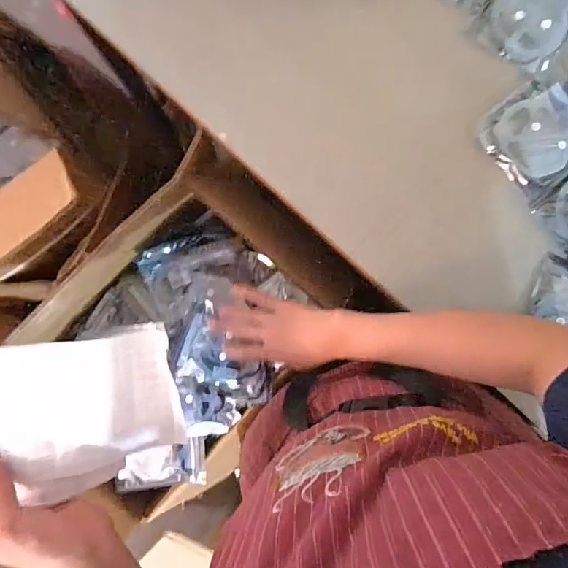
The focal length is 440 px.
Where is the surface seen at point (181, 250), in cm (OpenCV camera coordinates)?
(-15.8, -5.1, 70.6)

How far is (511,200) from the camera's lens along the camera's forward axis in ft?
1.780

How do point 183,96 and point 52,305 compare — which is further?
point 183,96

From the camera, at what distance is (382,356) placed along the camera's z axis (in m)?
0.493

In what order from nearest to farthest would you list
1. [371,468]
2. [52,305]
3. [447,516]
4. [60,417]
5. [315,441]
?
1. [447,516]
2. [371,468]
3. [315,441]
4. [60,417]
5. [52,305]

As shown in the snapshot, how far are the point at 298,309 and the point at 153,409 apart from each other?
197mm

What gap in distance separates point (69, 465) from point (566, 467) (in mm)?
405

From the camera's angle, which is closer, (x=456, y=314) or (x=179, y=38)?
(x=456, y=314)

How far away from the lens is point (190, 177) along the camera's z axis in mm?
593

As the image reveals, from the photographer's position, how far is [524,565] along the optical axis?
0.177 m

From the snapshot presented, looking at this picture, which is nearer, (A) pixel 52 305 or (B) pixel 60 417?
(B) pixel 60 417

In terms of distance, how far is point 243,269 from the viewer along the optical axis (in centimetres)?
73.9

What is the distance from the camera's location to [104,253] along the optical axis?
595 mm

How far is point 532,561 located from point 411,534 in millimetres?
59

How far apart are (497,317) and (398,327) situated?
0.350 feet

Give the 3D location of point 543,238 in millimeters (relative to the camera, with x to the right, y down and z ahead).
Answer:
(329, -56, 533)

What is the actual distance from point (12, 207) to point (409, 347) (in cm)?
55.2

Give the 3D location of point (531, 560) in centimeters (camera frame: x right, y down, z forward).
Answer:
(10.6, 11.9, 17.7)

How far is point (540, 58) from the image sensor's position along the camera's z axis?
1.798 ft

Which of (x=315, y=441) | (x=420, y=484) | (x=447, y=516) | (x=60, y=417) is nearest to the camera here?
(x=447, y=516)

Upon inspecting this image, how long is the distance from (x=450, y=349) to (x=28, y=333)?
0.507 m

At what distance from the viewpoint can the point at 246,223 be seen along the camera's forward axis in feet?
2.021

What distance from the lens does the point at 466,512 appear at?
212mm
